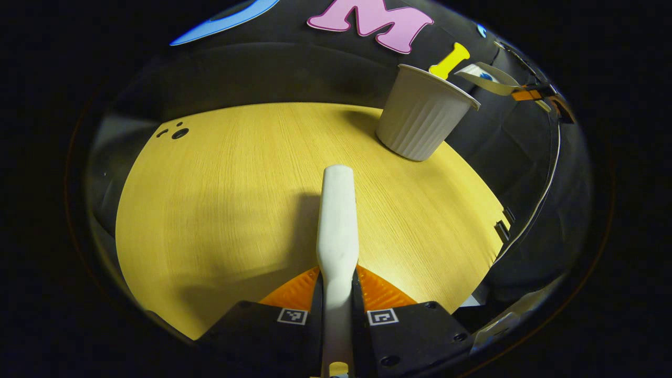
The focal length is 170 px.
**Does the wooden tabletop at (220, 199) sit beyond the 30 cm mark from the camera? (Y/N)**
N

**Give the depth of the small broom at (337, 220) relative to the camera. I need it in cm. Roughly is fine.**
13 cm

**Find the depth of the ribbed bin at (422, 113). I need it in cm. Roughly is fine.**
22 cm

